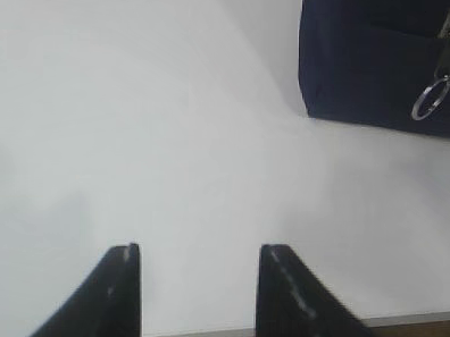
How much left-right adjustment before the fingers are lined up with the lunch bag @ (427, 10)?
(A) right: 132 millimeters
(B) left: 132 millimeters
A
Robot, how far forward along the gripper's axis is the lunch bag @ (427, 10) from your fingertips?
(A) 106 millimeters
(B) 224 millimeters
B
In the image seen by the wrist camera, must the arm shift upward or downward to aim at the lunch bag @ (427, 10)?
(A) up
(B) down
A
